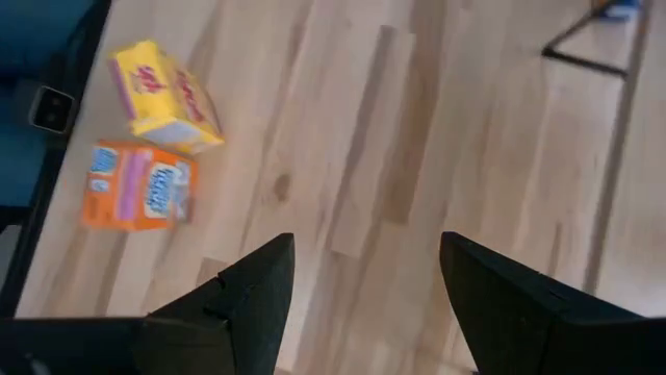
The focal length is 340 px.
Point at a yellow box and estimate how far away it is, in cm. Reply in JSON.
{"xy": [164, 98], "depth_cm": 27.1}
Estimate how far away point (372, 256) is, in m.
0.396
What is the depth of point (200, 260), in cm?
38.8
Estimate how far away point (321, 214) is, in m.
0.397
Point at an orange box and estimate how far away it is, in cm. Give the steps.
Location: (142, 178)
Edge pixels: (133, 230), (147, 145)
Apparent size = sqrt((147 - 133)^2 + (230 - 145)^2) = 86 px
Actual size ≈ 7.1 cm
Depth = focal length * actual size / apparent size = 340 * 7.1 / 86 = 28.1 cm
